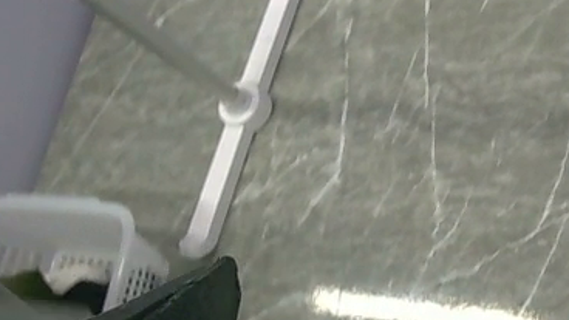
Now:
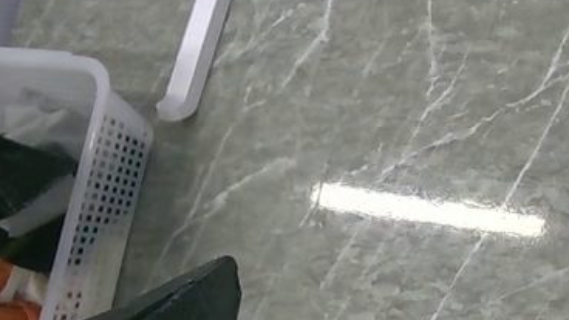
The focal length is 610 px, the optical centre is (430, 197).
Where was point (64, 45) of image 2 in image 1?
[90, 184]
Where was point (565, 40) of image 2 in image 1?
[556, 186]
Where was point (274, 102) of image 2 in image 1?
[290, 240]
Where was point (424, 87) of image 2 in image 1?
[430, 227]
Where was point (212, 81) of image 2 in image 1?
[231, 219]
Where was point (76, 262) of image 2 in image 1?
out of view
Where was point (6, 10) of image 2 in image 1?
[37, 149]
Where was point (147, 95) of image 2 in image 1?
[169, 231]
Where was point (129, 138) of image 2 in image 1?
[153, 276]
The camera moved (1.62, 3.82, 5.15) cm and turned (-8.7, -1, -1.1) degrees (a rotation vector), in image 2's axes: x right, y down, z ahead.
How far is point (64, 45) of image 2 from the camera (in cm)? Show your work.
In image 1: (90, 184)
Lens distortion: small
Without the rotation = (90, 184) rotated by (8.7, 1, 1.1) degrees = (100, 84)
Parallax in y = 84 - 45 = 39 px
Pixels from centre = 84 - 197 = -113 px
Depth = (focal length * move down - pixels from centre * move ahead) / parallax = (610 * 3.82 - (-113) * 5.15) / 39 = (2330.2 - (-581.95)) / 39 = 2912.15 / 39 = 74.7 cm
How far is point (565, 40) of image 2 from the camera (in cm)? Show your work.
In image 1: (556, 186)
Lens distortion: small
Without the rotation = (556, 186) rotated by (8.7, 1, 1.1) degrees = (570, 95)
Parallax in y = 95 - 40 = 55 px
Pixels from centre = 95 - 197 = -102 px
Depth = (focal length * move down - pixels from centre * move ahead) / parallax = (610 * 3.82 - (-102) * 5.15) / 55 = (2330.2 - (-525.3)) / 55 = 2855.5 / 55 = 51.9 cm
